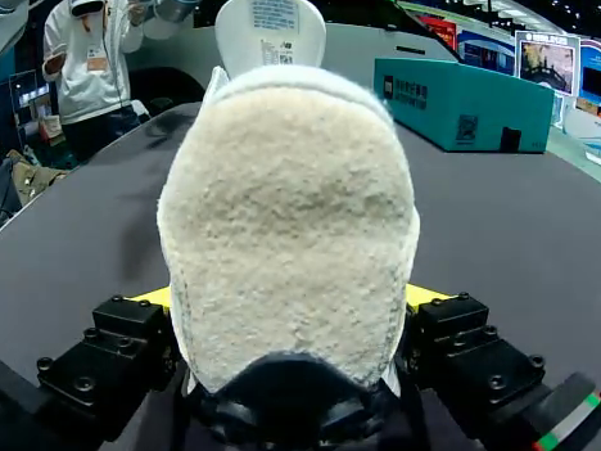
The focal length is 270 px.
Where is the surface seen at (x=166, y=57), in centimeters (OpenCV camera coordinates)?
(-128.5, -155.9, 199.5)

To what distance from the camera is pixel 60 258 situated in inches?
6.55

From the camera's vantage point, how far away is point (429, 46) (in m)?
2.14

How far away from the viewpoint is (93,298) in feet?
0.46

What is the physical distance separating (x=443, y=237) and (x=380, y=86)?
0.53 m

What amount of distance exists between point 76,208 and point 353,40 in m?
2.63

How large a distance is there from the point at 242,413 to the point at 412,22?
10.147 ft

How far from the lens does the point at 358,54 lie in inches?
85.17

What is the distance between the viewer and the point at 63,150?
1.51 meters

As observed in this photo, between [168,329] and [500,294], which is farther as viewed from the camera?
[500,294]

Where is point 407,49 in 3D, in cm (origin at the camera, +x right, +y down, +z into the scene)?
(110.6, -171.1, 215.4)

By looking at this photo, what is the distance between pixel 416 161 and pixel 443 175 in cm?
5.1

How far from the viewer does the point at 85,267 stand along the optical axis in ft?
0.54

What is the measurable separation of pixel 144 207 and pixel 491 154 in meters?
0.51

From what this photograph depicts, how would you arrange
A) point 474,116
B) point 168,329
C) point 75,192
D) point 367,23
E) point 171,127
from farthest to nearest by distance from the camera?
point 367,23 > point 171,127 > point 474,116 > point 75,192 > point 168,329

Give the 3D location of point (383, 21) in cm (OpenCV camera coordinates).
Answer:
(84.7, -195.4, 202.3)

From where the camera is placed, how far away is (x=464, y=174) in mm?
303

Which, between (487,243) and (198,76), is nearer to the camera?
(487,243)

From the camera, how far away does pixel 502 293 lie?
0.466ft

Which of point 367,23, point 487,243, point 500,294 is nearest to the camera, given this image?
point 500,294

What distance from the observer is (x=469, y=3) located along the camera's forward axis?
10.348 feet

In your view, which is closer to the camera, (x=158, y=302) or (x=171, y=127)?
(x=158, y=302)

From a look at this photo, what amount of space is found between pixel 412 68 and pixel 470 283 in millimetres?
438
